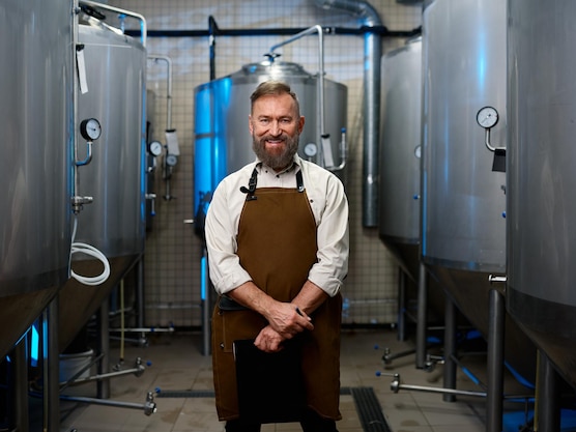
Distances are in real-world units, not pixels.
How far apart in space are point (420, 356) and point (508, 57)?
265 centimetres

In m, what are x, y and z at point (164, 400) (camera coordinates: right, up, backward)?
(-0.68, -1.02, -3.42)

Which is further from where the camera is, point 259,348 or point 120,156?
point 120,156

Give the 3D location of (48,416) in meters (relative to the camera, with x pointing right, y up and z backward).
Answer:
(-0.98, -0.82, -2.55)

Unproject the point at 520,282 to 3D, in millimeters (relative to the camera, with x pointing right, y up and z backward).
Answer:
(586, -167, -1547)

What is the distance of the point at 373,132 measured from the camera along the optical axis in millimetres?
4774

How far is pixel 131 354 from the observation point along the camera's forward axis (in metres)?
4.42

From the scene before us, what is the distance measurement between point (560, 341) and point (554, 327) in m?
0.04

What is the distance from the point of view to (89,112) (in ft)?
9.37

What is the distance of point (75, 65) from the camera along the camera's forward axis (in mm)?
2394

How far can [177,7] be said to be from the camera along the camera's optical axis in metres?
5.03

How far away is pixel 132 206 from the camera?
314 cm

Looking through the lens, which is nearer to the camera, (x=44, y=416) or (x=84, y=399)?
(x=44, y=416)

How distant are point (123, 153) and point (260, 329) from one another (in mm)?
1490

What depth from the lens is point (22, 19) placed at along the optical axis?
158cm

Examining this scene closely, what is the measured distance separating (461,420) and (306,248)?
169 centimetres

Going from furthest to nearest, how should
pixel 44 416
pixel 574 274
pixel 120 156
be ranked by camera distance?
1. pixel 120 156
2. pixel 44 416
3. pixel 574 274

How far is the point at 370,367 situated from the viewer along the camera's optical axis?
4030 millimetres

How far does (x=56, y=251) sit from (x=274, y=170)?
71 cm

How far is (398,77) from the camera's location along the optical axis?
412cm

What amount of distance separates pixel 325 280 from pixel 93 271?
138 cm

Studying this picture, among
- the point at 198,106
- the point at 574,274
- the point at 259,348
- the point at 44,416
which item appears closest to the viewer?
the point at 574,274
